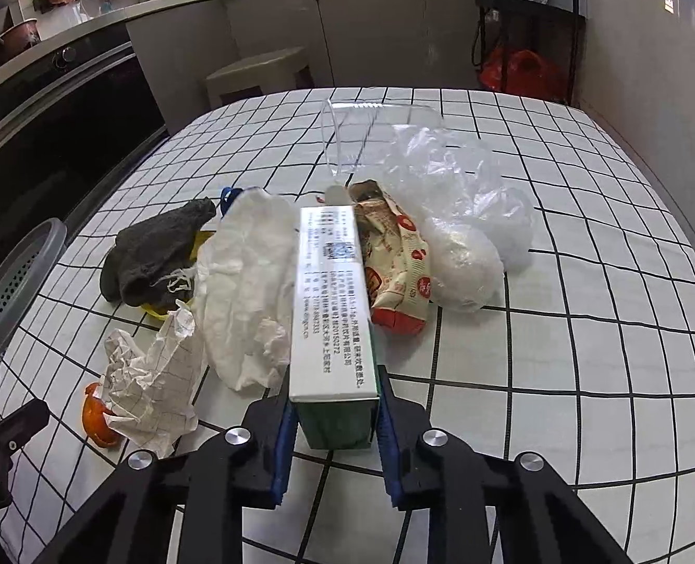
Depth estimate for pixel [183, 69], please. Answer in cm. 73.5
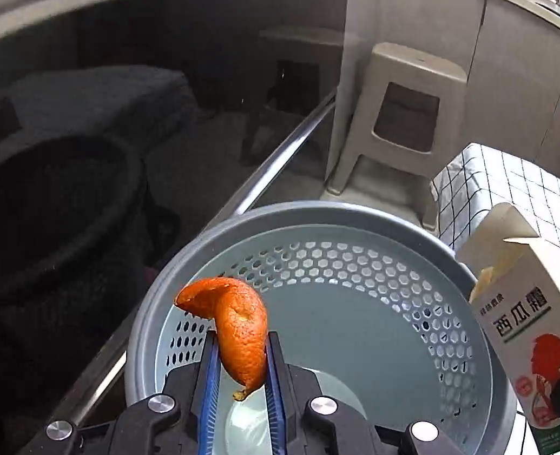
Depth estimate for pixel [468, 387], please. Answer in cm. 20.6
